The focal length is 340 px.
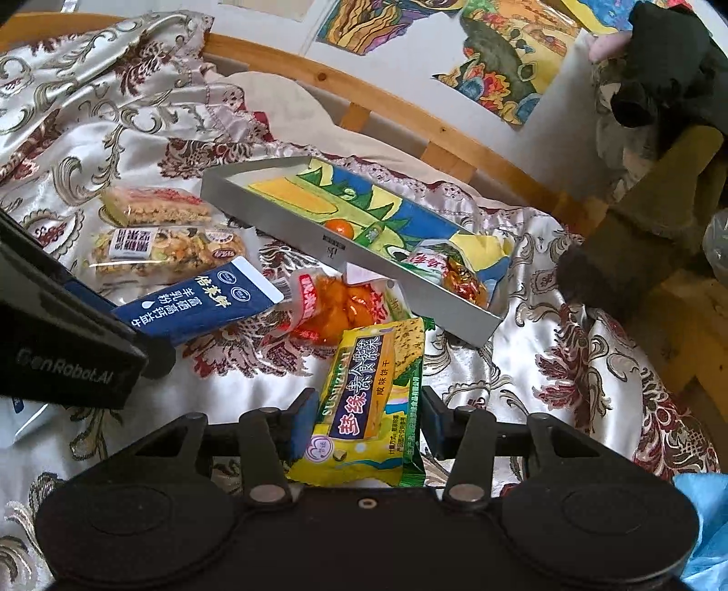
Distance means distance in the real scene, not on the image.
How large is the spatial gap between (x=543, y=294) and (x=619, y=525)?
0.42 m

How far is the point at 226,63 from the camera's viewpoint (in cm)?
57.6

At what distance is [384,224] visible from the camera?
46.8 cm

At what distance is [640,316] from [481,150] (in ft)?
1.54

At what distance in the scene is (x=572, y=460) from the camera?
6.1cm

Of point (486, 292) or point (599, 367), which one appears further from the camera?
point (486, 292)

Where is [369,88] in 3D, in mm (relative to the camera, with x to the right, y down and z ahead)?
(2, -478, 607)

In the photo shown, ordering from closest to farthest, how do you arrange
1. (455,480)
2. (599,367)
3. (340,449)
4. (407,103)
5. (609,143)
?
(455,480) < (340,449) < (599,367) < (609,143) < (407,103)

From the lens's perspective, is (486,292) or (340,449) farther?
(486,292)

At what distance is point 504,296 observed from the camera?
35.1cm

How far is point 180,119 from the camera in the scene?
1.347ft

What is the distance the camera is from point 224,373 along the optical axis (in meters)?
0.19

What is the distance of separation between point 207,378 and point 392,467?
0.13 m

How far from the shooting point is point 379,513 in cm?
5.3

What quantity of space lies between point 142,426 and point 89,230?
0.598 feet

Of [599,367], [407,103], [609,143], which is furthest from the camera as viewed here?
[407,103]

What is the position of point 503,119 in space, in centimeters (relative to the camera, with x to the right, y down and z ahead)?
(31.4, -45.2, 65.1)

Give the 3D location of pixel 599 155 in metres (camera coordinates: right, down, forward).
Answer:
(0.506, -0.346, 0.555)

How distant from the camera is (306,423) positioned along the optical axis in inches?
4.44

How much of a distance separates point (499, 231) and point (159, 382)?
551mm

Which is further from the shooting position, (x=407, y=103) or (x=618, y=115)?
(x=407, y=103)

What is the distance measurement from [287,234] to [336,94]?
0.49 metres

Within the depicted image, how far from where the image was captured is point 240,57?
57.2cm
